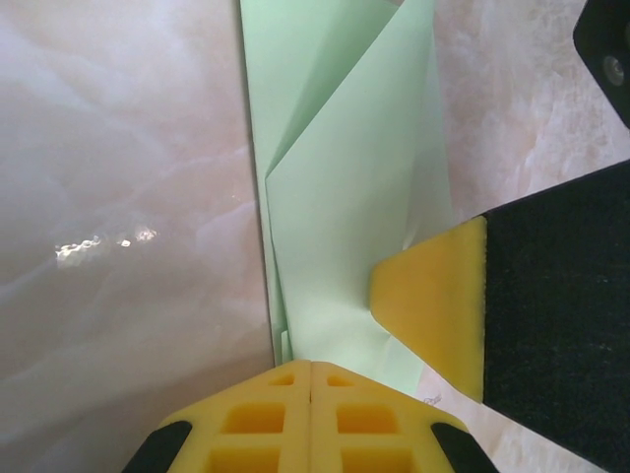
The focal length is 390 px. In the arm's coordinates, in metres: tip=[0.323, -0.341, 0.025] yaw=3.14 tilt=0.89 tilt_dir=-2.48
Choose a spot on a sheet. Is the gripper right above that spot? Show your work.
Sheet: pixel (335, 217)
Where the gripper would land: (311, 381)
Offset right in the image ~ 0.017 m
Offset up in the image ~ 0.042 m
Image right, in the arm's axes = (cos(yaw), sin(yaw)) = (cos(3.14), sin(3.14)) = (-1.000, 0.002)
Image up, in the arm's axes = (-sin(yaw), cos(yaw)) = (-0.002, -1.000)
Move = offset right * image right + offset up * image up = 0.017 * (-1.000, 0.002) + 0.042 * (-0.002, -1.000) = (-0.017, -0.042) m
Goal = tip + move = (0.323, -0.341) + (-0.017, -0.042) = (0.306, -0.383) m
Distance to move = sqrt((-0.017)**2 + (-0.042)**2) = 0.045 m
Lined up (within 0.02 m)? 0.045 >= 0.02, so no
